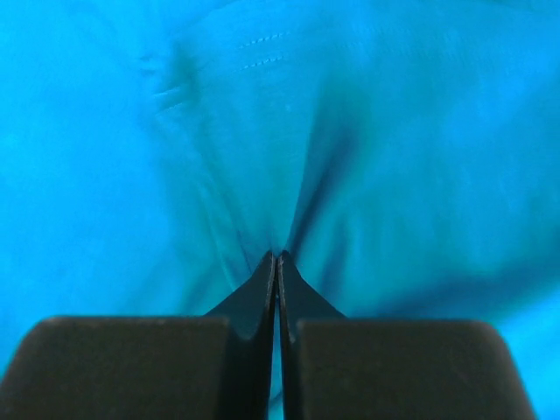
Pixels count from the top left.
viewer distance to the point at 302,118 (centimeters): 14
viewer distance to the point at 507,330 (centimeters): 15
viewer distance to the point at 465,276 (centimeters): 15
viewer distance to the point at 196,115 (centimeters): 14
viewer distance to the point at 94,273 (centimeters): 17
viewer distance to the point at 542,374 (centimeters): 16
